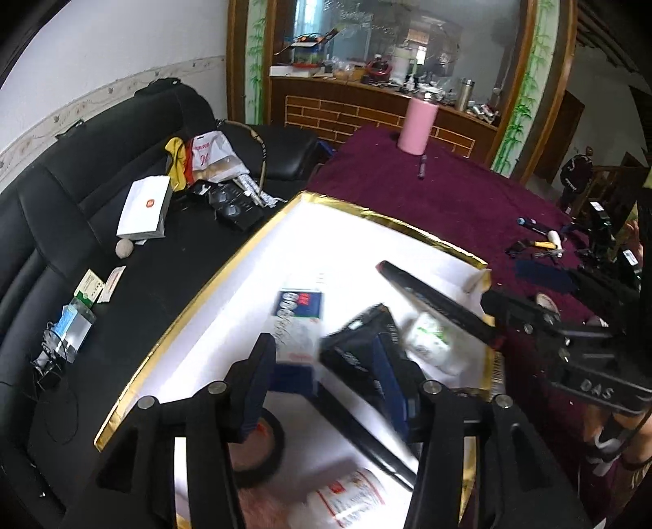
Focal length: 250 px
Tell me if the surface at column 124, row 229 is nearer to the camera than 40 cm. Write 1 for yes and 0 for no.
0

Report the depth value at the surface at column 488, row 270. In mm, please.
About 228 mm

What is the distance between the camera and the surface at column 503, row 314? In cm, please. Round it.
About 12 cm

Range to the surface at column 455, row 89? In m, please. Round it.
About 0.90 m

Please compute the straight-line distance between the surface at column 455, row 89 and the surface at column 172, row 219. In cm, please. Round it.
About 145 cm

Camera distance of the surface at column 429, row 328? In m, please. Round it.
About 0.19 m

